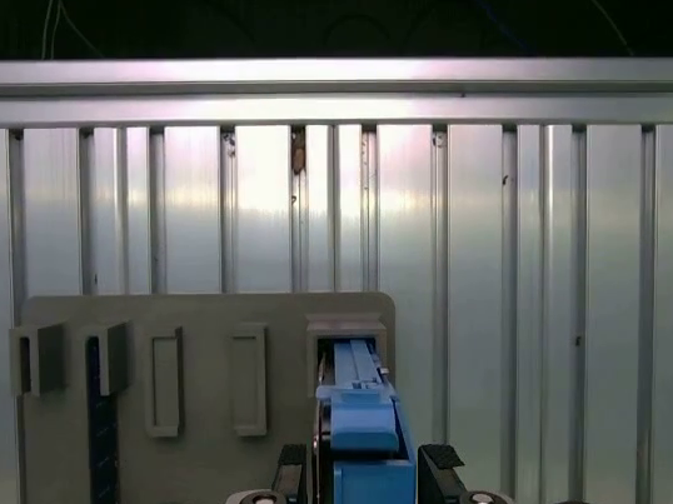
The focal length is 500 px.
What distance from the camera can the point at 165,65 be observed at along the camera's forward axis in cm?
28.2

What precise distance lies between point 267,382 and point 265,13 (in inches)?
36.11

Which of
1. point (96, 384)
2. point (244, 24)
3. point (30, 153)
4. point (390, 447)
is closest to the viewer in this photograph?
point (390, 447)

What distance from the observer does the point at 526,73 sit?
283 mm

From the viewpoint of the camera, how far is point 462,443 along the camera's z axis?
0.928ft

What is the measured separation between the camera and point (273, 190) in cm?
28.4

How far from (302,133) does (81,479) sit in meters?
0.232

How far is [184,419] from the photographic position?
0.887 feet

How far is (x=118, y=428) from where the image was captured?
27.1cm

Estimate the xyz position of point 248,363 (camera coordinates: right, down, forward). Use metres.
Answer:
(-0.048, 0.060, 0.265)

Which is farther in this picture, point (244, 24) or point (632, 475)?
point (244, 24)

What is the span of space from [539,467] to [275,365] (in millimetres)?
166

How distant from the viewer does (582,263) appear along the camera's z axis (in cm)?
28.8

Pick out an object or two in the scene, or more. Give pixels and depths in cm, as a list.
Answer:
- ribbed metal table (537, 282): 28.6 cm
- disk (365, 469): 12.1 cm

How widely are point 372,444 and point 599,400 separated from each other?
220mm

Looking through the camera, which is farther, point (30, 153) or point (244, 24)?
point (244, 24)

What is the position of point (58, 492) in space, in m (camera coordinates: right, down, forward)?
(-0.157, 0.136, 0.271)

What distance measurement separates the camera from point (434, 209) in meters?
0.286
